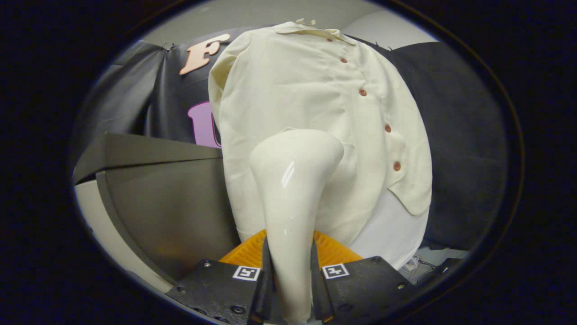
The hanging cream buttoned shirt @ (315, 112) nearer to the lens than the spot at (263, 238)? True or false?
false
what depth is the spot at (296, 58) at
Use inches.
~7.3 in
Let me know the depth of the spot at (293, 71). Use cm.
~18.5 cm
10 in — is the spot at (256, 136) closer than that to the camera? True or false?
true
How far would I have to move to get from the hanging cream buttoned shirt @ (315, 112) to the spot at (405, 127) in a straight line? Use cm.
~19.1 cm
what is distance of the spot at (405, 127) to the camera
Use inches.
~8.4 in
